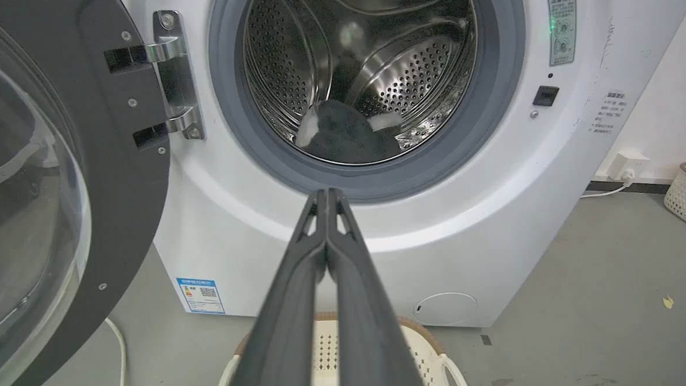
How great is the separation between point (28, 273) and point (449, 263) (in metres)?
0.502

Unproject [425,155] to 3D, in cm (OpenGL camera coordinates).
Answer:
(11.5, 5.2, -40.3)

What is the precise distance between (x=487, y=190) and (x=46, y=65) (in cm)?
47.1

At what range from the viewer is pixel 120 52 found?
0.231 meters

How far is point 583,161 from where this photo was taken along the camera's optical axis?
0.343 m

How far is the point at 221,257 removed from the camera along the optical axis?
45.1cm

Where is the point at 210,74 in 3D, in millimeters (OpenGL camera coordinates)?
(-150, 133, -305)

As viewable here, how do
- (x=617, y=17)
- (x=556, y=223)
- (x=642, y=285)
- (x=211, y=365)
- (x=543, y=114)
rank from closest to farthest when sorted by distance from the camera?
1. (x=617, y=17)
2. (x=543, y=114)
3. (x=556, y=223)
4. (x=211, y=365)
5. (x=642, y=285)

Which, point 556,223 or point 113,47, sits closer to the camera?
point 113,47

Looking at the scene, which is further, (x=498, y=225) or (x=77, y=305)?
(x=498, y=225)

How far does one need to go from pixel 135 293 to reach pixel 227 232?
0.374 m

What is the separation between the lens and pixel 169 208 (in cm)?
39.2

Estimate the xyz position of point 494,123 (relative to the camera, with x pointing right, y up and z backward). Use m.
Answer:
(0.180, 0.082, -0.337)

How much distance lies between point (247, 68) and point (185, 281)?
1.239 ft

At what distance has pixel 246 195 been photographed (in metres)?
0.402

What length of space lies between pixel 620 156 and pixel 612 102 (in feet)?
2.971

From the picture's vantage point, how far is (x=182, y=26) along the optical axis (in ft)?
0.894

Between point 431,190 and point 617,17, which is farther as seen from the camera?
point 431,190

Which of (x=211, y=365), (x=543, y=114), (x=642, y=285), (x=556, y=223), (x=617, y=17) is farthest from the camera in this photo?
(x=642, y=285)

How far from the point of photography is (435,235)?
42.3 centimetres

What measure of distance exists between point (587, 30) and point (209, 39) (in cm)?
38.6

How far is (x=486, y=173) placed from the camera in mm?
378

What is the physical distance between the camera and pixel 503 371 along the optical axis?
1.763ft
